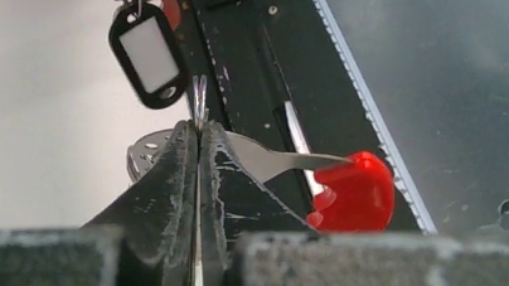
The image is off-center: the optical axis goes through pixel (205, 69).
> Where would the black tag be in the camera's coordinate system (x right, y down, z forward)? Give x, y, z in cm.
[-2.0, -0.7, 17.6]
